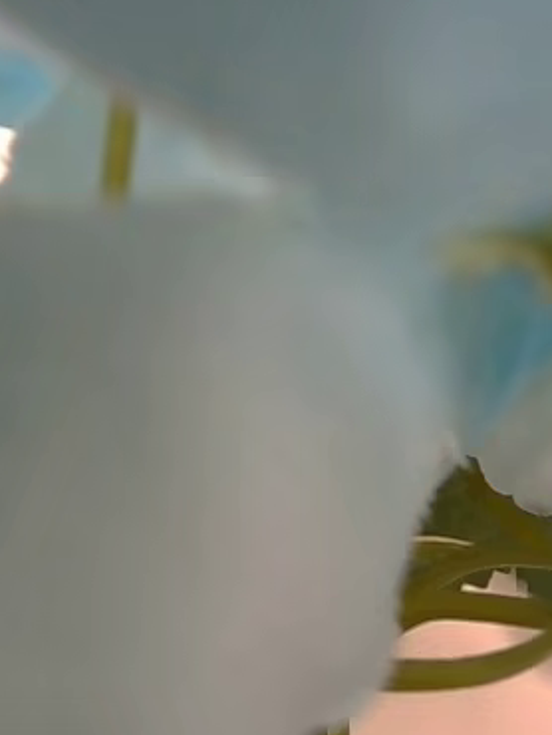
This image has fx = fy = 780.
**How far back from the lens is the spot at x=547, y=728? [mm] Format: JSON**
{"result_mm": 271}

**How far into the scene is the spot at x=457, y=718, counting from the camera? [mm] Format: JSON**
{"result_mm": 271}

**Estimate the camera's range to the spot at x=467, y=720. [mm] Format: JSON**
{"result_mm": 271}

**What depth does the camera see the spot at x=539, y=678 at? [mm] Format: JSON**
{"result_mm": 268}

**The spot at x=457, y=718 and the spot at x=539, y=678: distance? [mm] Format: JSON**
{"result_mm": 33}

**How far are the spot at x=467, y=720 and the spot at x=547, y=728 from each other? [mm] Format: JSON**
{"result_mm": 30}

